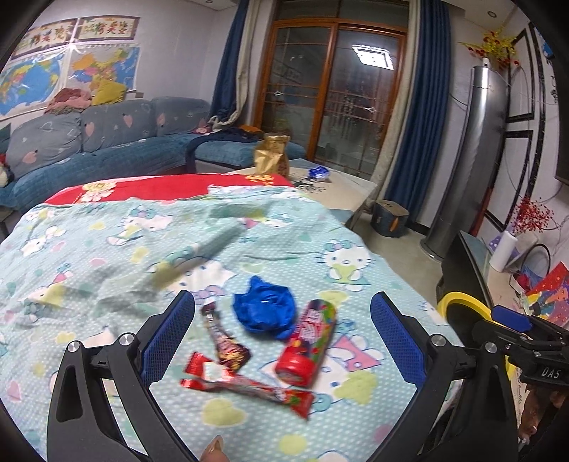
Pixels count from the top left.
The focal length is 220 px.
- Report the depth value at the dark foil wrapper @ 224,341. Round it. Spell it out.
- Seven inches
- Say whether the red wrapper @ 249,386 is located less than 2 inches from the camera that shot this. (yes/no)
- No
- Compared with the spot at 171,127, is the red candy tube @ 309,343 farther from the camera? (yes/no)
- No
